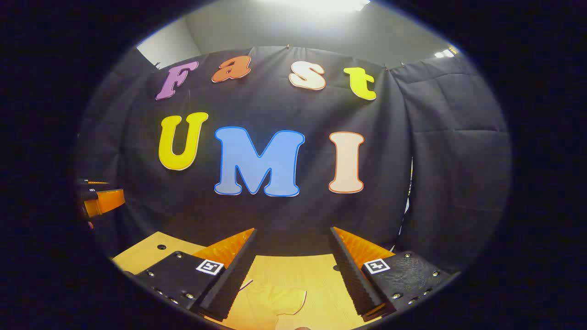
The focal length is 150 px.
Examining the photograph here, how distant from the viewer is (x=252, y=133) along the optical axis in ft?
1.764

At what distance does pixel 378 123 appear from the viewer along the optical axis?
0.592 m

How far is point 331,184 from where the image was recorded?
601 mm

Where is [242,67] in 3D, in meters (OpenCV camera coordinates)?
(-0.243, -0.541, 0.505)

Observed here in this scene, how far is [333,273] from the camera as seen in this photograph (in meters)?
0.457

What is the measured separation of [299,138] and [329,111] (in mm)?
190

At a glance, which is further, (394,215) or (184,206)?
(394,215)

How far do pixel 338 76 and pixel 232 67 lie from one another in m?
0.515

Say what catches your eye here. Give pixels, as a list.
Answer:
- shirt [279,302]

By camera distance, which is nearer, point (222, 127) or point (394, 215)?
point (222, 127)

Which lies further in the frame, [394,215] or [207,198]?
[394,215]

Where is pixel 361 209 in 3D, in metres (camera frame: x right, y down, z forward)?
(0.327, 0.228, 0.641)

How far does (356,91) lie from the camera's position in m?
0.574

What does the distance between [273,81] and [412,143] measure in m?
0.735

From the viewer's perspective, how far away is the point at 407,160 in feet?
1.874

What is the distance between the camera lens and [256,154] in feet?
1.795

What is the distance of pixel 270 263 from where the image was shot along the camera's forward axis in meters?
0.518

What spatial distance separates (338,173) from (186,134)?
69.2 cm
